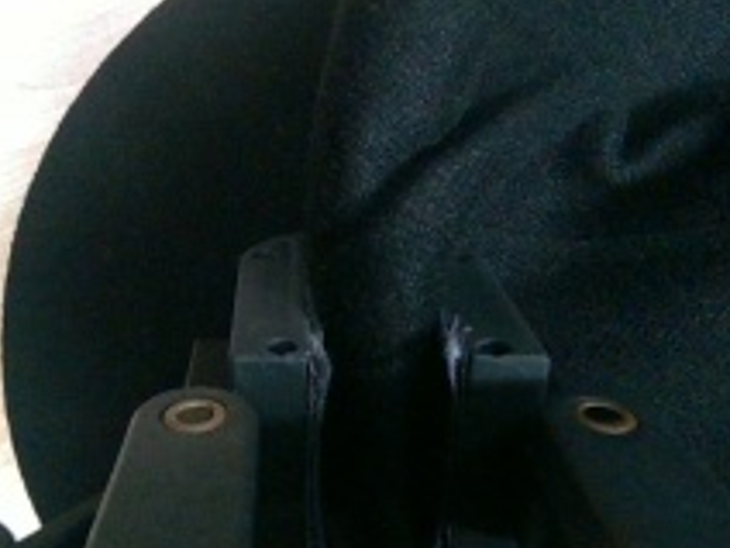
<question>Which is closer to where the photo was taken from, the spot at (476, 477) or the spot at (163, 532)?</question>
<answer>spot at (163, 532)</answer>
<question>Report the point-to-point distance between the spot at (452, 501) and the spot at (590, 453). I need it in millimeters.</question>
<answer>17</answer>
<question>How far away from the viewer does the spot at (480, 532) sit? I need it in millimeters.</question>
<answer>83</answer>
